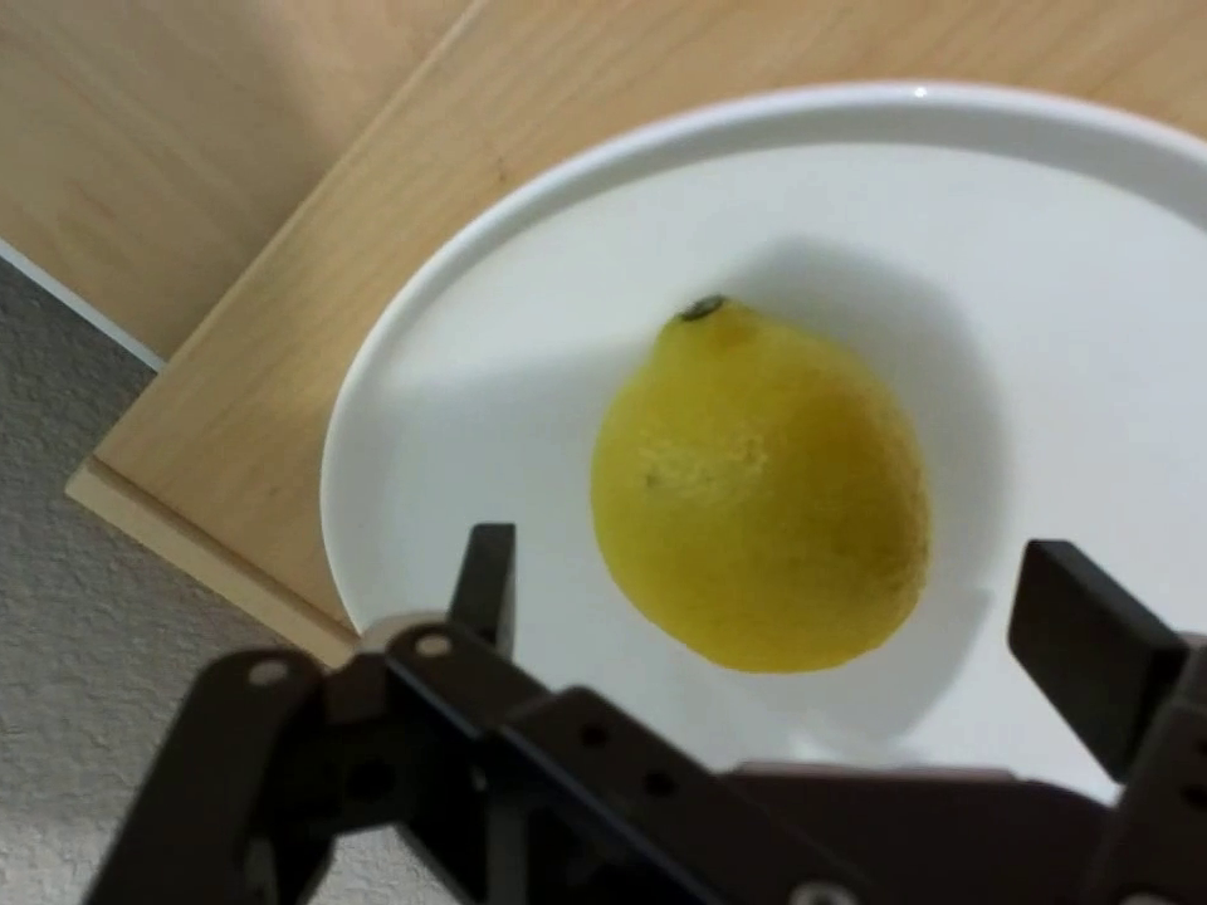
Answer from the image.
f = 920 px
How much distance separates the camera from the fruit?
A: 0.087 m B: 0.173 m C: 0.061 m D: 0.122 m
B
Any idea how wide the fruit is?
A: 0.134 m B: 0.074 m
B
